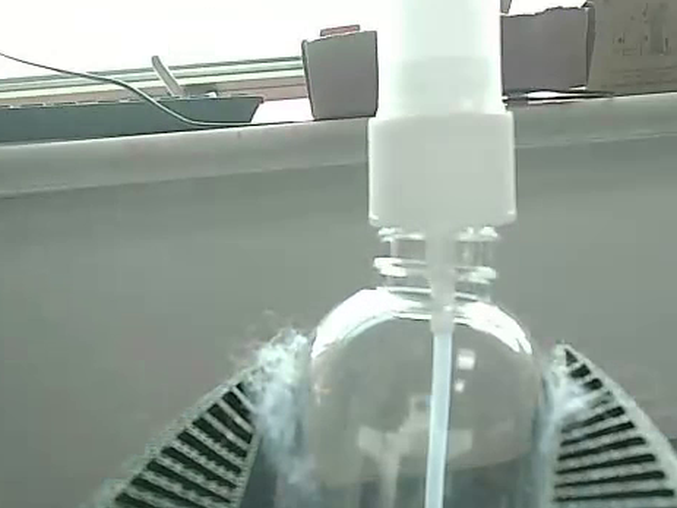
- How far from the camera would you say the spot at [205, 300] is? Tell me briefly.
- The camera is 46.1 centimeters from the spot at [205, 300].
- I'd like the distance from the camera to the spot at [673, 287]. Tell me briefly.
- About 49.5 centimeters.
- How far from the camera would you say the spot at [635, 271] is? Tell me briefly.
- Somewhere near 49.0 centimeters.
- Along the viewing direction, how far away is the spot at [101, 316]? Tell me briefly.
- The camera is 45.5 centimeters from the spot at [101, 316].
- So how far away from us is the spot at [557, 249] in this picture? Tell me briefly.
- The spot at [557, 249] sits about 48.1 centimeters away.
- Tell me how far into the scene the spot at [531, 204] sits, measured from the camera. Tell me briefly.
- 47.4 centimeters or so.
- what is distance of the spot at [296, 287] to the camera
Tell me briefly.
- Close to 46.6 centimeters.
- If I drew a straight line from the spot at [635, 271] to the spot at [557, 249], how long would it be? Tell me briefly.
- Just about 6.2 centimeters.
